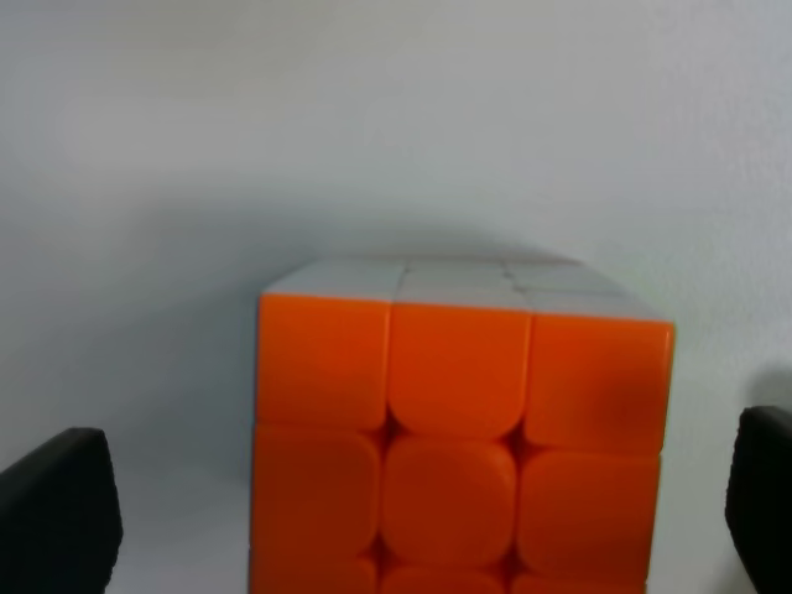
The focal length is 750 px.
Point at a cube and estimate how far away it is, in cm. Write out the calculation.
Pixel: (460, 413)
Edge pixels: (256, 425), (663, 428)
Span in pixels = sqrt((663 - 256)^2 + (428 - 425)^2) = 407 px
Physical span ≈ 5.0 cm
Depth = focal length * physical span / span in pixels = 750 * 5.0 / 407 = 9.2 cm
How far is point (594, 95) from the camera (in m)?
0.140
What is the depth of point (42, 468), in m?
0.101
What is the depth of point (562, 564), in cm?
9.6
